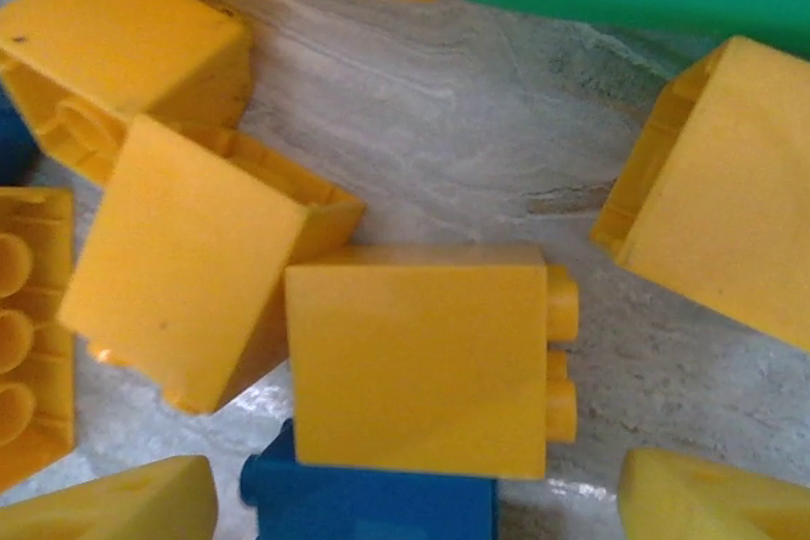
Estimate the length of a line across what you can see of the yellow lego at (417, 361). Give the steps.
True size: about 4.2 cm
Opposite edges: (291, 361), (564, 361)
Size in the image = 564 - 291 = 273 px
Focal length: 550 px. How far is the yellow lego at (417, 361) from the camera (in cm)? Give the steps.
Distance from the camera = focal length * true size / size in the image = 550 * 4.2 / 273 = 8.5 cm
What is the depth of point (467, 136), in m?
0.104
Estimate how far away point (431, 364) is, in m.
0.079
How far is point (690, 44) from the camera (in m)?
0.095
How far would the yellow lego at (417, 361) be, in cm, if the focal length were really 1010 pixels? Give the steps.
Distance from the camera = focal length * true size / size in the image = 1010 * 4.2 / 273 = 15.5 cm
